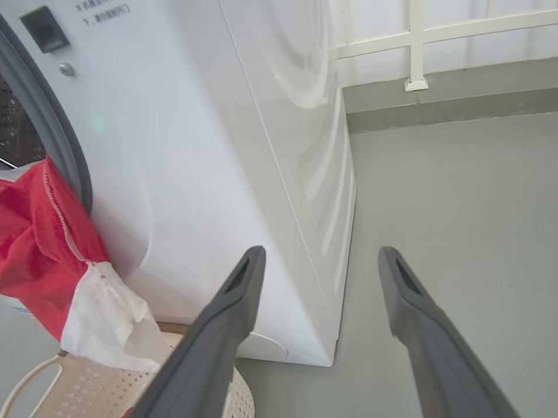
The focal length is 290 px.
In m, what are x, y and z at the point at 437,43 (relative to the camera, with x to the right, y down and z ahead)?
(0.554, -0.582, 0.925)

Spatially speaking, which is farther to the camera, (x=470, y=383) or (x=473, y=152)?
(x=473, y=152)

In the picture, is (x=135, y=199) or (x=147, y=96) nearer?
(x=147, y=96)

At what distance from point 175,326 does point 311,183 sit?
0.855 feet

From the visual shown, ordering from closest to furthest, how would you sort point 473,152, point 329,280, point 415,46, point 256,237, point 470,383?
point 470,383, point 256,237, point 329,280, point 473,152, point 415,46

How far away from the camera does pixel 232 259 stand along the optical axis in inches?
10.46

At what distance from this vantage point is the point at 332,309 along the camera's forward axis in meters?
0.423

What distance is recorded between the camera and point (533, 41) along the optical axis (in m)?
0.832

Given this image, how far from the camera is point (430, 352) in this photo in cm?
5.9

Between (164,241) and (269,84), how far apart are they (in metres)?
0.169

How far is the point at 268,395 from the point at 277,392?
1.4 cm

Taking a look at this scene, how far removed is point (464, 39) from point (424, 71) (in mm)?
156

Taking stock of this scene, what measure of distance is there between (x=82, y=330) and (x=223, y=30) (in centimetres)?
31.5

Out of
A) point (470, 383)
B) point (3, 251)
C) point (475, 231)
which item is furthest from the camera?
point (475, 231)

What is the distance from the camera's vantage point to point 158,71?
6.37 inches

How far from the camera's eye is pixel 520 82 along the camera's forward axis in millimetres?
765

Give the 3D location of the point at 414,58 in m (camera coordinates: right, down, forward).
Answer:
(0.433, -0.481, 0.859)

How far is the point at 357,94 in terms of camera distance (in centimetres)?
102.2

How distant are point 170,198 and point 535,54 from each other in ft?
4.132

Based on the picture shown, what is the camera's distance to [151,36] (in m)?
0.150

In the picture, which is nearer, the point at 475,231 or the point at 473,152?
the point at 475,231

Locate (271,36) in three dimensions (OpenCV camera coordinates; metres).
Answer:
(-0.006, -0.149, 0.245)

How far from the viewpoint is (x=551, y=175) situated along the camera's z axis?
558mm
